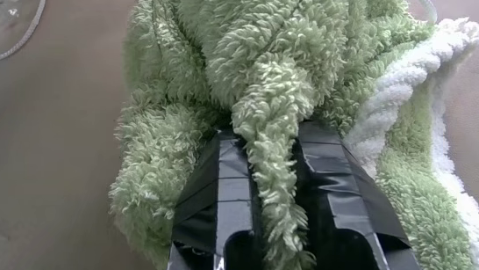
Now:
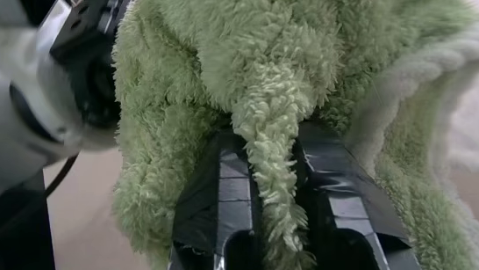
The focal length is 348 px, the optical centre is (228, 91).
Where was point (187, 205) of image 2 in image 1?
on the gripper
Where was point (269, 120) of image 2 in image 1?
moved
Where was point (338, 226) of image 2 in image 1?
on the gripper
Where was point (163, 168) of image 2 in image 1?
moved
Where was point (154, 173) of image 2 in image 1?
moved
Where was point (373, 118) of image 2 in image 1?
moved
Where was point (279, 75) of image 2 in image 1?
moved
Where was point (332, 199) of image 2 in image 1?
on the gripper
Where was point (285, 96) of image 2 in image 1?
moved
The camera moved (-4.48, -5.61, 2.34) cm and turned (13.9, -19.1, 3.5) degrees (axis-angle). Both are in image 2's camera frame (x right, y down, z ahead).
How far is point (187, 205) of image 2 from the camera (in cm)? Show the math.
In image 1: it moves with the camera, so can't triangulate
Depth ≈ 6.2 cm
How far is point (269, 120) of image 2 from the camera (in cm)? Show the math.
In image 1: it moved, so can't triangulate
Depth ≈ 6.8 cm
